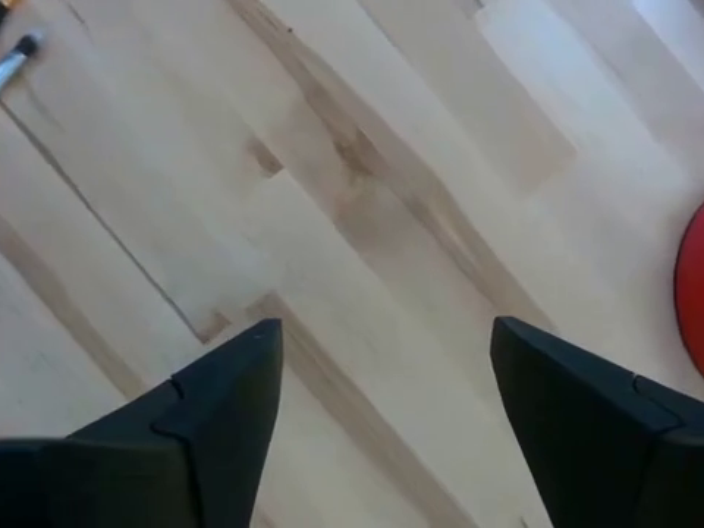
Is the spot at pixel (21, 313) or the spot at pixel (232, 455) the nearer one?
Answer:
spot at pixel (232, 455)
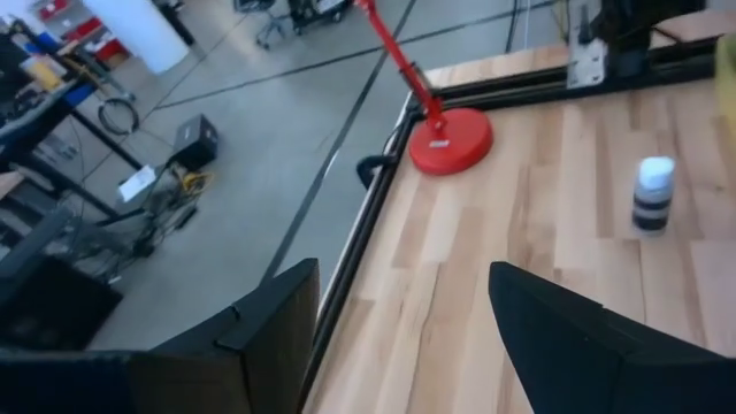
Is the spot at pixel (319, 91) or the spot at pixel (480, 30) the nearer one?
Answer:
spot at pixel (480, 30)
